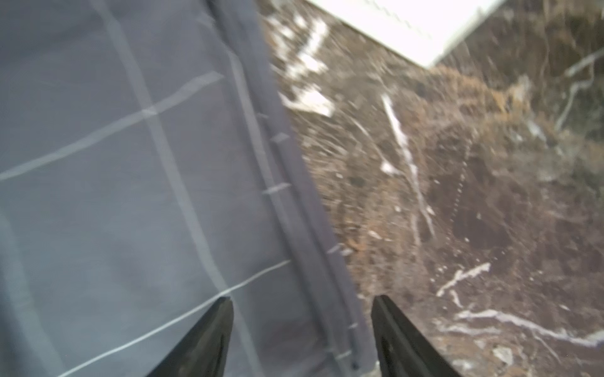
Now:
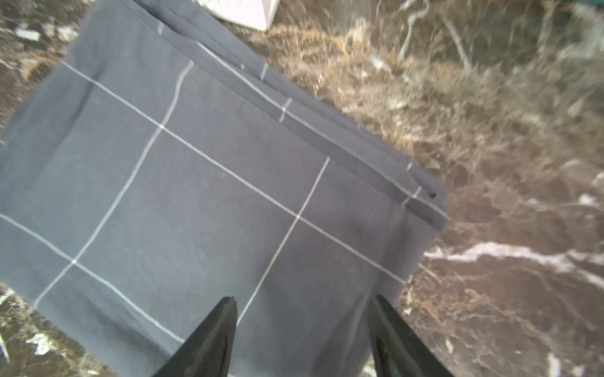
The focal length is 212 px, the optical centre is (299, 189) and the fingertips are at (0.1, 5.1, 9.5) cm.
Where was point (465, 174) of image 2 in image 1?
[600, 260]
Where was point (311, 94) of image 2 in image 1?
[463, 149]
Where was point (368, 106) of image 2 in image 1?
[518, 173]
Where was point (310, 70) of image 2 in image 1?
[465, 123]
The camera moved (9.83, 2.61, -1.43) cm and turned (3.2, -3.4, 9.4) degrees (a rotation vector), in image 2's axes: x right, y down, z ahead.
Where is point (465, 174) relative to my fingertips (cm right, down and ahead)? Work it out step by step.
In image 1: (600, 260)
Lens distortion: small
Corrected for the turn = (600, 260) rotated by (-3.2, 3.4, -9.4) degrees = (656, 224)
Shift in x = 656 − 465 = 191 px
Pixels from centre = 656 − 299 = 357 px
Depth = (focal length × move right − pixels from centre × move ahead) / shift = (212 × 9.83 − 357 × (-1.43)) / 191 = (2083.96 − (-510.51)) / 191 = 2594.47 / 191 = 13.6 cm
Right of the camera = (x − centre x) × depth / focal length = (465 − 299) × 13.6 / 212 = 10.6 cm
Down from the camera = (y − centre y) × depth / focal length = (174 − 189) × 13.6 / 212 = -1.0 cm
From the fingertips = (right, down, depth) − fingertips = (10.6, -1.0, 13.6) − (0.1, 5.1, 9.5) = (10.5, -6.1, 4.1) cm
Is that point where the fingertips would close? no
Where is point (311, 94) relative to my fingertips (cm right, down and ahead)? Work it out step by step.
In image 1: (463, 149)
Lens distortion: small
Corrected for the turn = (463, 149) rotated by (-3.2, 3.4, -9.4) degrees = (473, 131)
Shift in x = 473 − 311 = 162 px
Pixels from centre = 473 − 299 = 174 px
Depth = (focal length × move right − pixels from centre × move ahead) / shift = (212 × 9.83 − 174 × (-1.43)) / 162 = (2083.96 − (-248.82)) / 162 = 2332.78 / 162 = 14.4 cm
Right of the camera ≈ 0.8 cm
Down from the camera ≈ -6.0 cm
From the fingertips = (right, down, depth) − fingertips = (0.8, -6.0, 14.4) − (0.1, 5.1, 9.5) = (0.7, -11.1, 4.9) cm
Is that point where the fingertips would close? no
